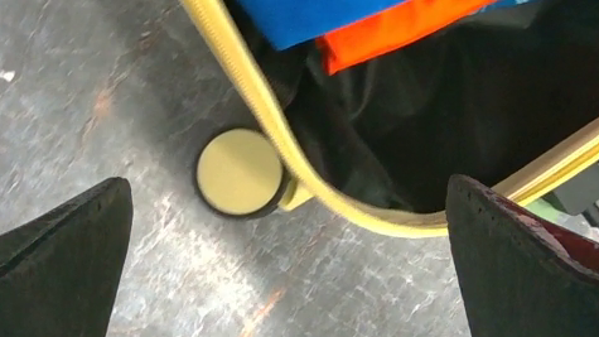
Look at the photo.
What's the lateral misalignment of the yellow caster wheel seen at (239, 171) relative to the jaws in millimeters? A rough figure will do. Format: JSON Use signs: + is right.
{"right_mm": -27}
What's the forward offset of the yellow caster wheel seen at (239, 171) from the fingertips along the tool axis in millimeters? A rough figure will do. Format: JSON
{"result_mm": 87}
